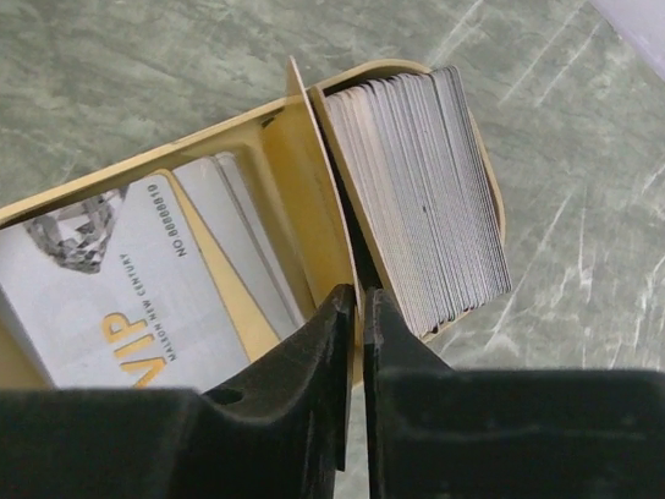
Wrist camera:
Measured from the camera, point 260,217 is one hundred ninety millimetres away.
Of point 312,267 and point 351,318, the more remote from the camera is point 312,267.
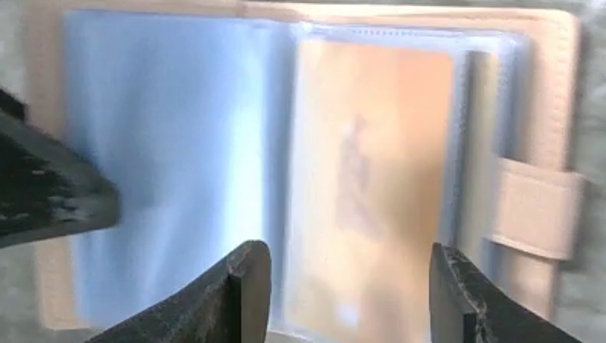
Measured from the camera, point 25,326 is two hundred eighty-five millimetres away.
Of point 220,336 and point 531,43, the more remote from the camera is point 531,43.
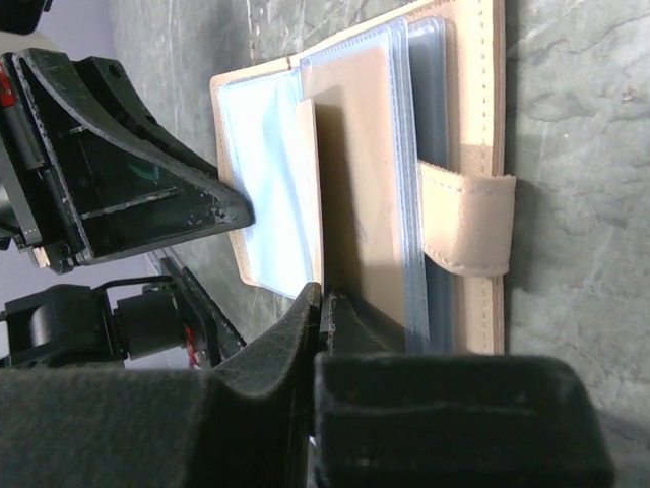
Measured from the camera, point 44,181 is two hundred sixteen millimetres away.
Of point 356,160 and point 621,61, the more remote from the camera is point 356,160.
